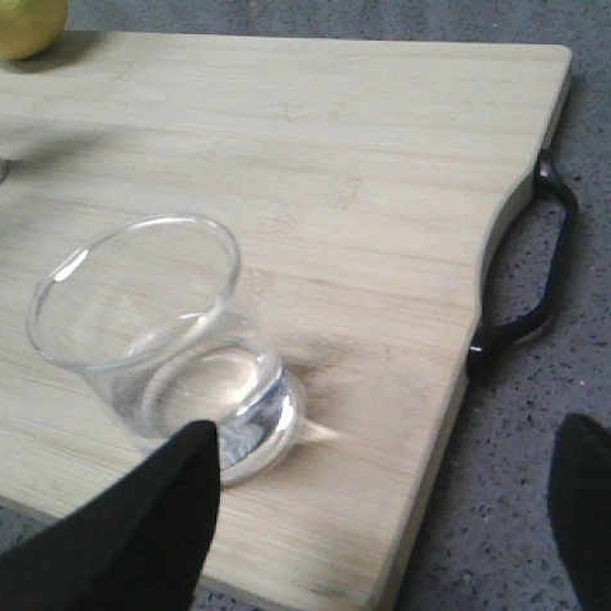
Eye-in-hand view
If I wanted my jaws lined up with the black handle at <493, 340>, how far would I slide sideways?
right by 3.2 cm
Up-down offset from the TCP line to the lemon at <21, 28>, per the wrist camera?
up by 8.6 cm
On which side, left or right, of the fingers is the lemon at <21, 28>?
left
